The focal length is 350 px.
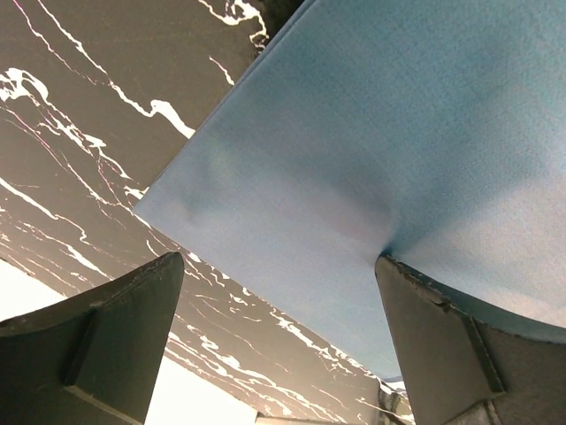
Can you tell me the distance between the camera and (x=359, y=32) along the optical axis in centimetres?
8.8

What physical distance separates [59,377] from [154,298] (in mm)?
48

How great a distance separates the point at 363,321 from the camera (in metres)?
0.193

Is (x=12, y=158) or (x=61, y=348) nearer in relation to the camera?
(x=61, y=348)

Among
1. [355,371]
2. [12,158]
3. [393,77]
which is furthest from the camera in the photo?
[355,371]

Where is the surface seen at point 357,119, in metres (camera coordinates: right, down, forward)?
(0.023, -0.030, 0.105)

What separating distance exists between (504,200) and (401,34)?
6.3 centimetres

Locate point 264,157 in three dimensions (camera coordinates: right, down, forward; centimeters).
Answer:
(-0.7, -2.2, 12.8)

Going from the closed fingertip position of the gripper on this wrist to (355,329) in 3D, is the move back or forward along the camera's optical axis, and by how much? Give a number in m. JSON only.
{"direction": "forward", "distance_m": 0.053}

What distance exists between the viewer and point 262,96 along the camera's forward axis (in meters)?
0.110

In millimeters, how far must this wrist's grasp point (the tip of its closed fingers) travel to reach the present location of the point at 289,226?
16

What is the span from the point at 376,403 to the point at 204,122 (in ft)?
0.888

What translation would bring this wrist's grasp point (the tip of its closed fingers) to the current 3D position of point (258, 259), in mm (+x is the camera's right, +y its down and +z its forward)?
(-11, 4, 30)

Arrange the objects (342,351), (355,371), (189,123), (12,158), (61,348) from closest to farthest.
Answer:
(61,348) < (189,123) < (12,158) < (342,351) < (355,371)

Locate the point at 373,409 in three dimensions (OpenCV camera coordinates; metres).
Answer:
(0.078, 0.169, 0.299)

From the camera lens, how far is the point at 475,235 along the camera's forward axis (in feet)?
0.407

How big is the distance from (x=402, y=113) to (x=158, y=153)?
98 millimetres

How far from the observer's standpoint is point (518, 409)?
0.210ft

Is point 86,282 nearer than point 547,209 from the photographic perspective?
No

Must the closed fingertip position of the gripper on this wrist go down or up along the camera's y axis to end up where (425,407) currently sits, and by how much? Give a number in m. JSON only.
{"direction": "down", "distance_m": 0.037}

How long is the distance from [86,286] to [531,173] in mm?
317

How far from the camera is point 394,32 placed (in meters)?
0.085

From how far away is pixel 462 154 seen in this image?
0.338ft

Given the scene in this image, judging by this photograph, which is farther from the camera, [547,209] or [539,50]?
[547,209]

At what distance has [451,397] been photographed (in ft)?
0.277

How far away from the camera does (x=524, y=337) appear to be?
0.061m

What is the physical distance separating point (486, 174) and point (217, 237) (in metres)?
0.123
